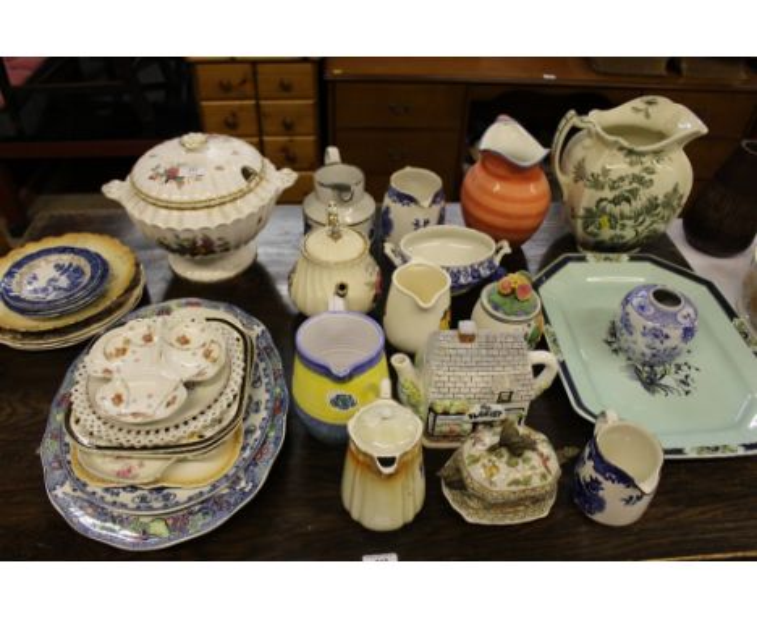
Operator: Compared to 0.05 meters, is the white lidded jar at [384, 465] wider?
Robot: yes
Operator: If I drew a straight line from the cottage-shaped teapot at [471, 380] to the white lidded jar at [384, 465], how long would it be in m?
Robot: roughly 0.18 meters
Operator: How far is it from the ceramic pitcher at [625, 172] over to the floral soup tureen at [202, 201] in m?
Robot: roughly 0.70 meters
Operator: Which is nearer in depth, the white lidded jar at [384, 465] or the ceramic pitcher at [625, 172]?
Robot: the white lidded jar
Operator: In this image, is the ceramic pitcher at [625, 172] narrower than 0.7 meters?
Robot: yes
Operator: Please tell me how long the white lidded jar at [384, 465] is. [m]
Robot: roughly 0.20 meters
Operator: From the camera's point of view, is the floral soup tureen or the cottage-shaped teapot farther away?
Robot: the floral soup tureen
